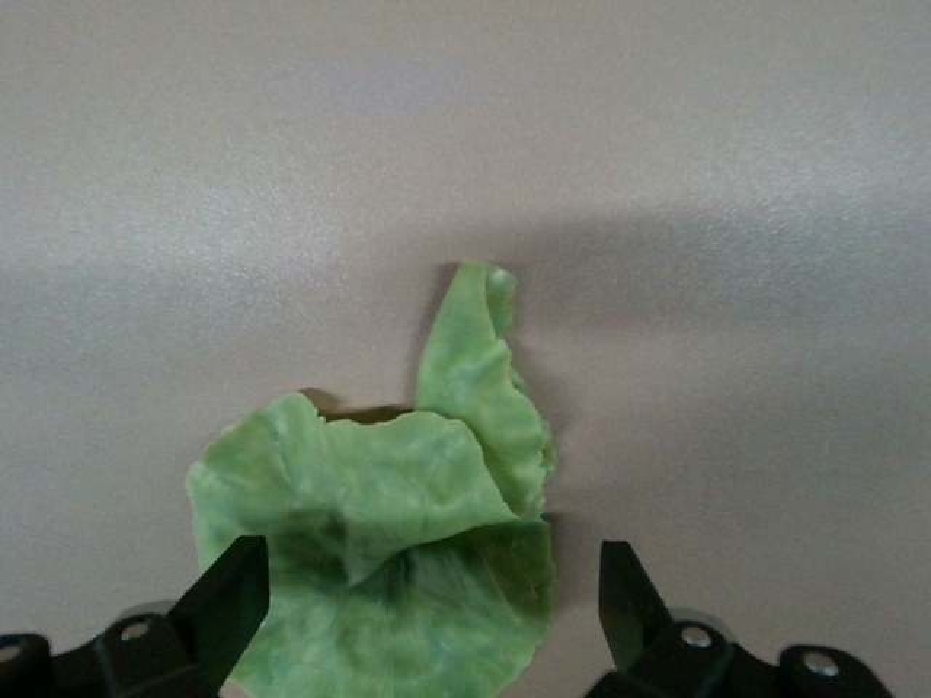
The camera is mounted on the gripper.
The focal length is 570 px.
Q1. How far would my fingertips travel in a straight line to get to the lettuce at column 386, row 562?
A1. Around 1.4 centimeters, I'd say.

